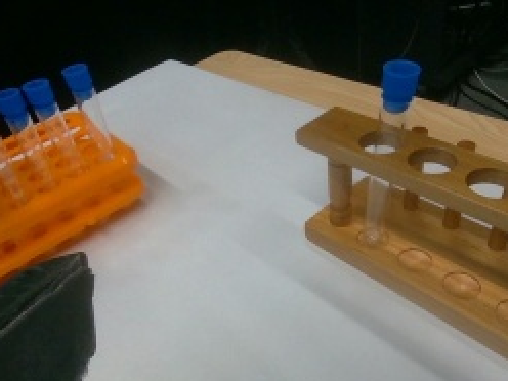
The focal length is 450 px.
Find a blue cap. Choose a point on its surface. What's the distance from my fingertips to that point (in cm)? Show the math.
Where the fingertips would meet: at (298, 271), depth ≈ 11.2 cm
Blue cap: at (400, 70), depth ≈ 20.2 cm
Ahead = object depth − fingertip depth = 20.2 − 11.2 = 9.0 cm
Right of the fingertips ≈ 5.3 cm
Down from the fingertips ≈ -8.6 cm
Total distance = √(ahead² + right² + down²) = √(9.0² + 5.3² + (-8.6)²) = 13.5 cm
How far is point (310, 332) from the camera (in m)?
0.254
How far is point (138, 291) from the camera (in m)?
0.297
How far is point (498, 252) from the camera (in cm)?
25.7
